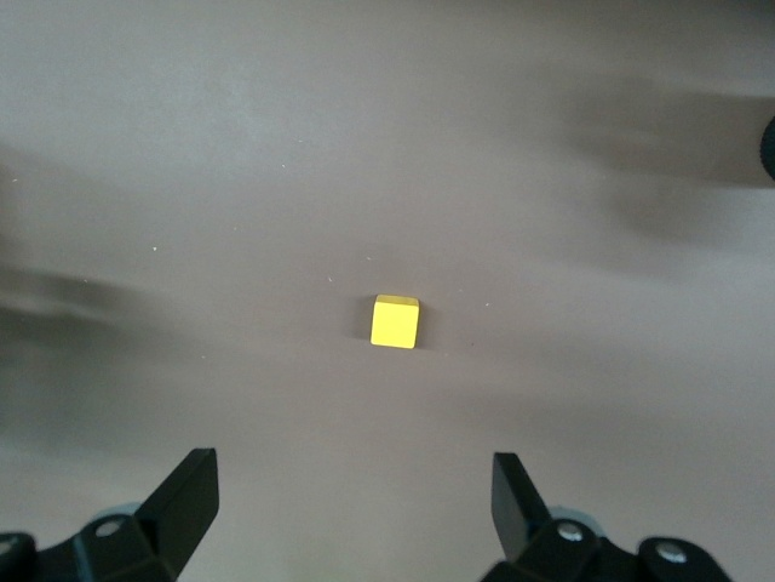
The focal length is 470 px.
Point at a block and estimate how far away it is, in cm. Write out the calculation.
Pixel: (396, 320)
Edges: (372, 319), (418, 324)
Span in the image = sqrt((418 - 372)^2 + (324 - 319)^2) = 46 px
Physical span: about 5.1 cm
Depth = focal length * physical span / span in the image = 470 * 5.1 / 46 = 52.1 cm
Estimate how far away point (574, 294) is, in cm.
55.8
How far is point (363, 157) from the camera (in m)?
0.539
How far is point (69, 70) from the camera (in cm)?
53.7
